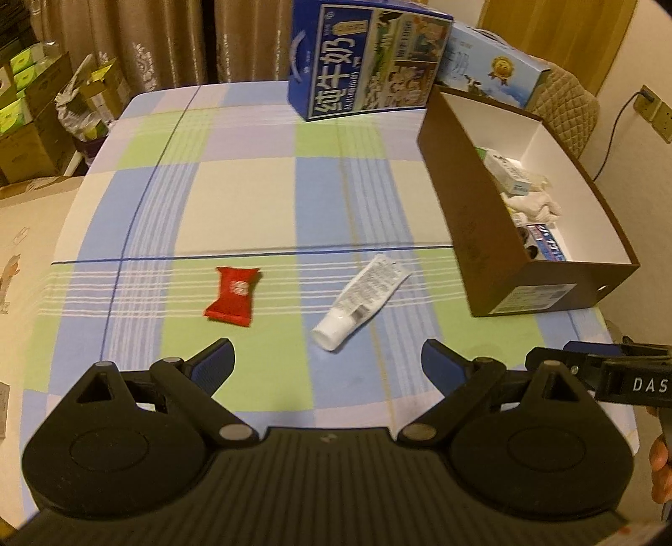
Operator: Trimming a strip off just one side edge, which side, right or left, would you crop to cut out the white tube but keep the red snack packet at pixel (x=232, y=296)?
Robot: right
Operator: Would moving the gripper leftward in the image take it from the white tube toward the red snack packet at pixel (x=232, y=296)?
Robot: yes
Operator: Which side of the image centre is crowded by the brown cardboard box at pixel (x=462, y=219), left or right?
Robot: right
